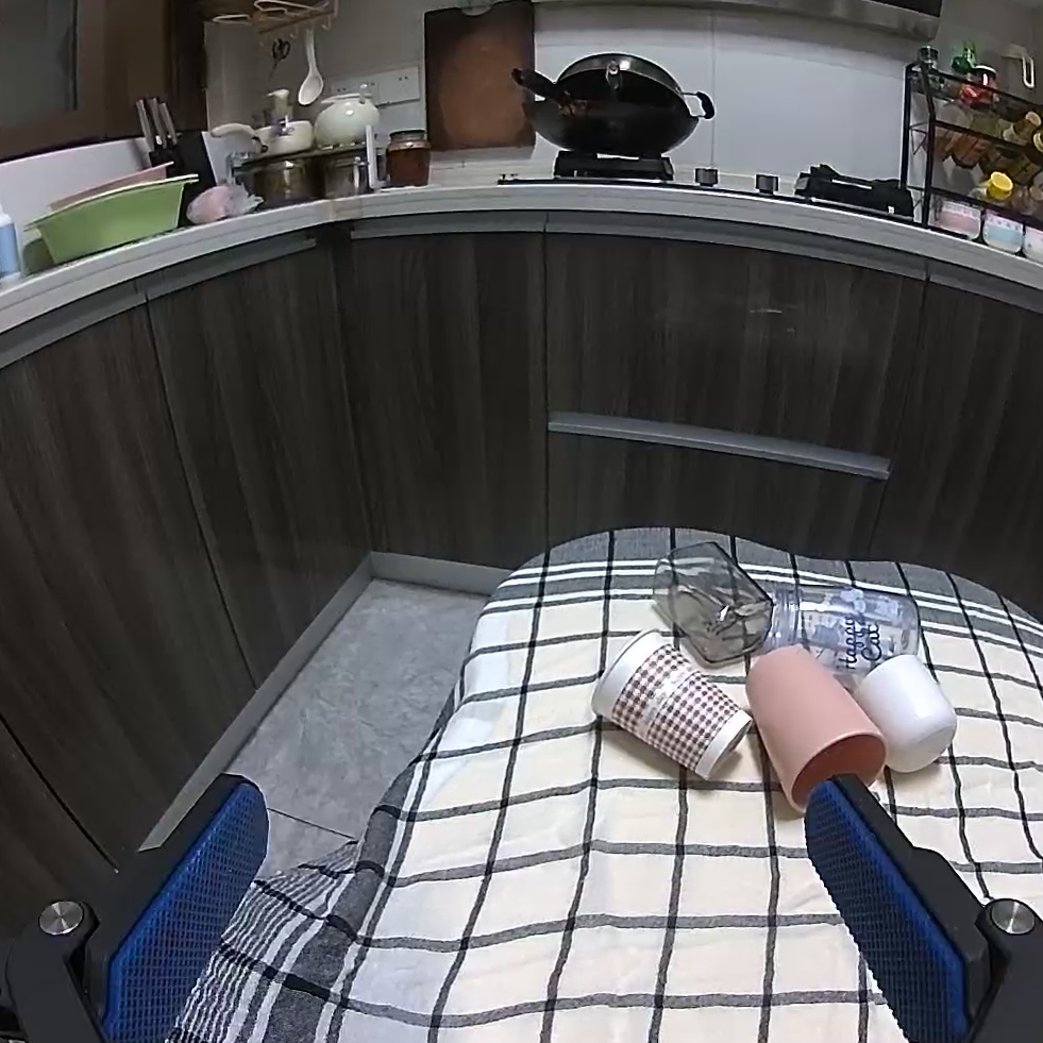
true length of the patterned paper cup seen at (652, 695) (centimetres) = 9.4
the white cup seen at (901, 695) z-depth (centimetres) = 39.7
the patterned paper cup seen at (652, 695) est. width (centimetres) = 5.7
